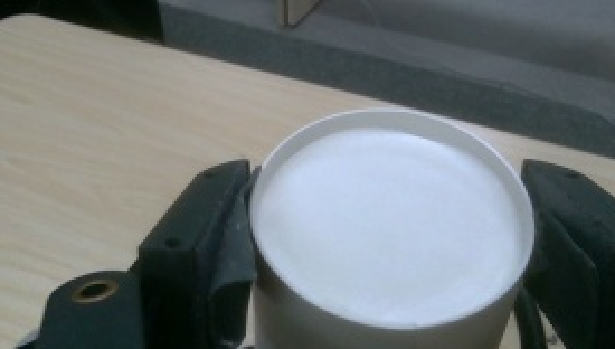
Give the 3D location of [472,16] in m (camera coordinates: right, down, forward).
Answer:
(0.629, -0.598, 1.789)

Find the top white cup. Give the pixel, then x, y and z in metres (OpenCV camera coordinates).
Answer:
(388, 229), at (0.015, 0.010, 0.087)

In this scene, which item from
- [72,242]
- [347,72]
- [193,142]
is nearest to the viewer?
[72,242]

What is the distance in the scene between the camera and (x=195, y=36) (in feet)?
5.56

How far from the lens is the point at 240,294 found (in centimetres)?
7.5

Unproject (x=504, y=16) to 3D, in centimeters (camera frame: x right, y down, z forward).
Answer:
(75.3, -60.3, 179.2)

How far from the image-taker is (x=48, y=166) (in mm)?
347

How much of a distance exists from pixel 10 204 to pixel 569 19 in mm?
1992

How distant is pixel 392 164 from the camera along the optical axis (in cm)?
9.9

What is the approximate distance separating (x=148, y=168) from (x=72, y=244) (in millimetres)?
70

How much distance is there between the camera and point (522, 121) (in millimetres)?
1364

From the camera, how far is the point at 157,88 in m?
0.41

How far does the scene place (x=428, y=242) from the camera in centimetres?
8.4

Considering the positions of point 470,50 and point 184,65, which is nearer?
point 184,65

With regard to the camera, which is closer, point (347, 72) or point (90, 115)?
point (90, 115)

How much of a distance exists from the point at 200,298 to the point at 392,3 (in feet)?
6.33

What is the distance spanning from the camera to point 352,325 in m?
0.07

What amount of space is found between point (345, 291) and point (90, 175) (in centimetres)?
30.3
